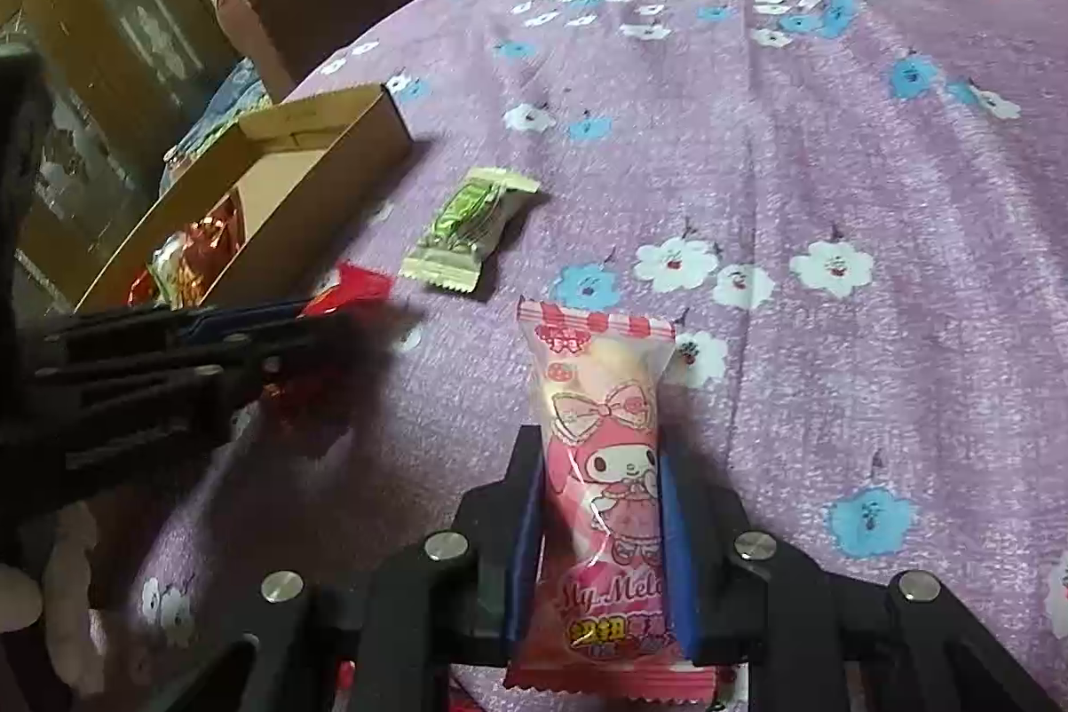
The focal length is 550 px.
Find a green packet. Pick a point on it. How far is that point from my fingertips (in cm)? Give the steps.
Where the fingertips would meet: pixel (600, 454), depth ≈ 12.9 cm
Green packet: pixel (450, 256), depth ≈ 18.9 cm
Forward = object depth - fingertip depth = 18.9 - 12.9 = 6.0 cm
Right of the fingertips ≈ -5.2 cm
Down from the fingertips ≈ -5.3 cm
Straight-line distance = √(forward² + right² + down²) = √(6.0² + (-5.2)² + (-5.3)²) = 9.5 cm
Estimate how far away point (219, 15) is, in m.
1.027
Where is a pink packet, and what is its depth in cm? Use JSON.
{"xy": [597, 633], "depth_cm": 8.8}
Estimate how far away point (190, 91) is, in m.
2.334
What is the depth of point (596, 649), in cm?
8.6
